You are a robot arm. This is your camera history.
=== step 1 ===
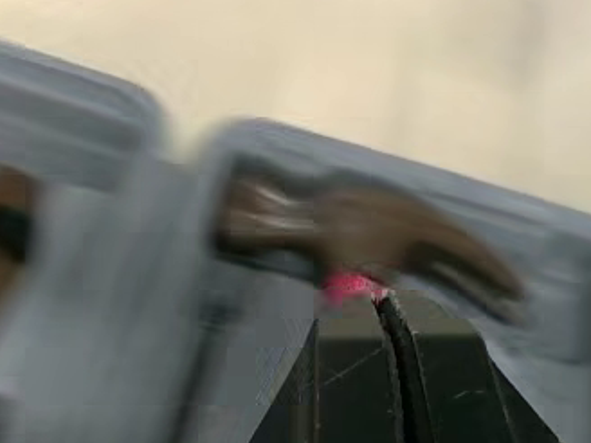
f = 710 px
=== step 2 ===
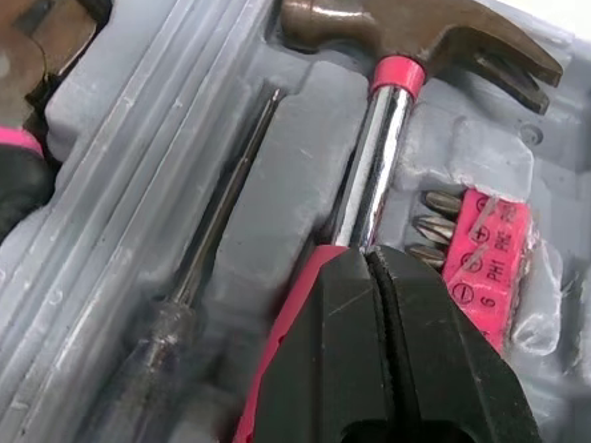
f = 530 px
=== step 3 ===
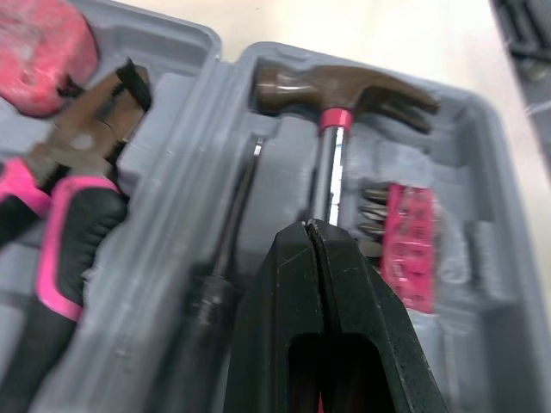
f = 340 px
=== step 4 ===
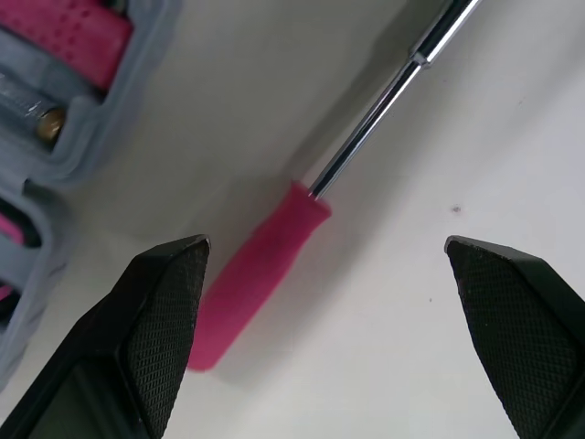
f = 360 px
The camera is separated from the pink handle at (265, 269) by 13 centimetres.
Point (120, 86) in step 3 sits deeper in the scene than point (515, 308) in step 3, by 2 centimetres.
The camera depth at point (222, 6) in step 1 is 24 centimetres.
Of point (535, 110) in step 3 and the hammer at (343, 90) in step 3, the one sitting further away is point (535, 110) in step 3.
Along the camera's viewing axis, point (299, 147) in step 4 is 13 centimetres out.
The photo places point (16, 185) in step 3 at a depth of 10 centimetres.
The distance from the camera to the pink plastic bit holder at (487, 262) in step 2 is 12 centimetres.
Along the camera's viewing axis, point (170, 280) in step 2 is 11 centimetres out.
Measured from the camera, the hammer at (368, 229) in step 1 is 18 centimetres away.
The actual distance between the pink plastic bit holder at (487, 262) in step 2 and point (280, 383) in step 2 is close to 7 centimetres.
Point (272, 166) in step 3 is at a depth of 13 centimetres.
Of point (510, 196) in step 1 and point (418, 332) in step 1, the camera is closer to point (418, 332) in step 1.
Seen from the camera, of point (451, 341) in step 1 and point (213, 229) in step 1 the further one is point (213, 229) in step 1.
